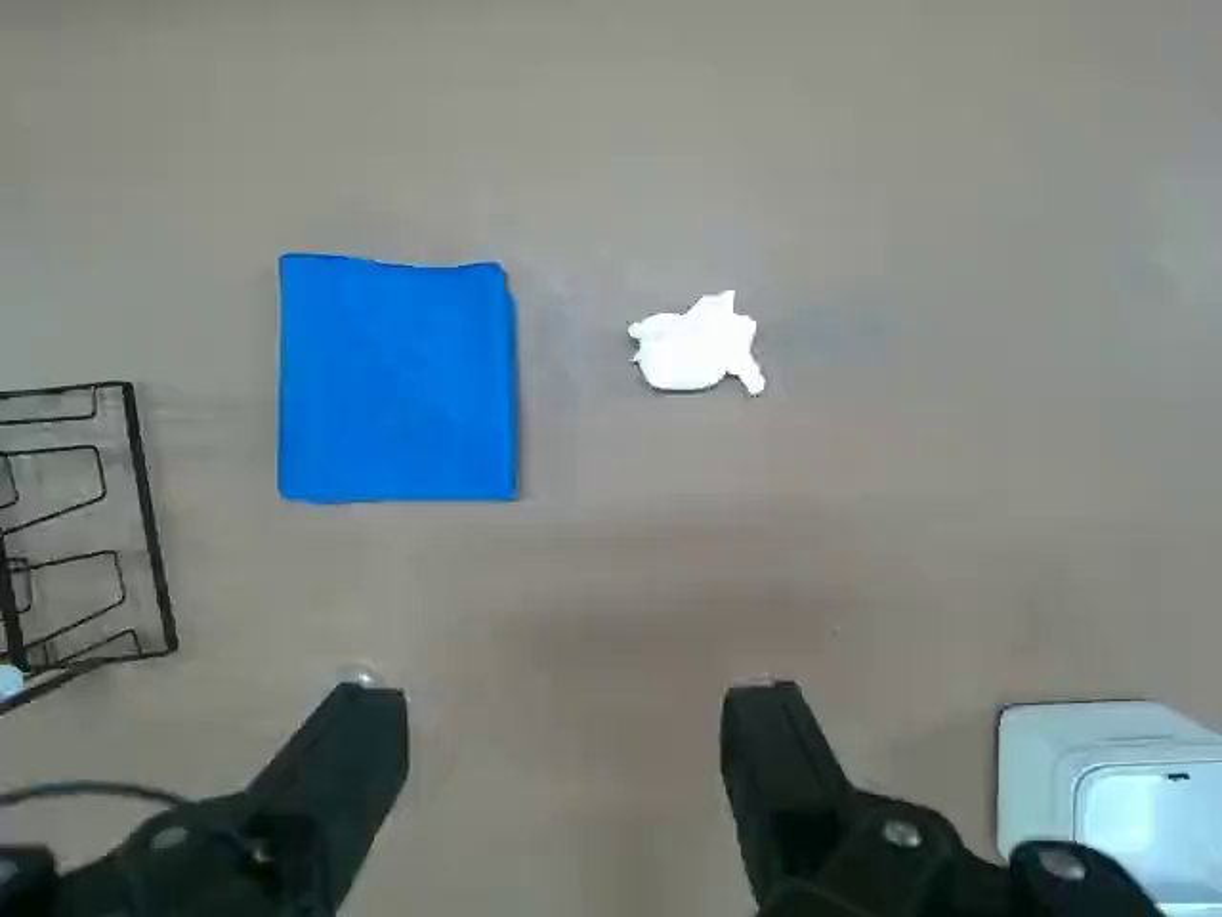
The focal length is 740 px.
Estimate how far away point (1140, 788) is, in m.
0.551
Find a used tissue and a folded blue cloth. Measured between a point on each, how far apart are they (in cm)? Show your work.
Used tissue: pixel (697, 352), depth ≈ 57.7 cm
Folded blue cloth: pixel (400, 379), depth ≈ 56.5 cm
Gap in the image plane ≈ 23.0 cm
Depth gap = 57.7 - 56.5 = 1.2 cm
Total distance = sqrt(gap in the image plane^2 + depth gap^2) = sqrt(23.0^2 + 1.2^2) = 23.0 cm
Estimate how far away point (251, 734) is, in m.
0.621
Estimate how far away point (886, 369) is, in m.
0.591
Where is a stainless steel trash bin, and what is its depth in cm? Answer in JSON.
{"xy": [1108, 803], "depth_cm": 55.4}
